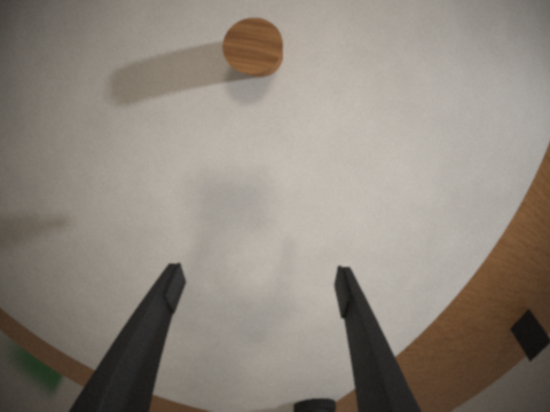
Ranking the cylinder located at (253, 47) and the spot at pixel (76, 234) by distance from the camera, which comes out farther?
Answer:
The spot at pixel (76, 234)
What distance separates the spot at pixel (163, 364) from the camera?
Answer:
Roughly 35.4 cm
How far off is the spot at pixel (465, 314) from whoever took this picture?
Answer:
Roughly 125.6 cm
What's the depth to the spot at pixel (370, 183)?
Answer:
Roughly 19.5 cm
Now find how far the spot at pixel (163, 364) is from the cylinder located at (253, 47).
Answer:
Roughly 46.9 cm
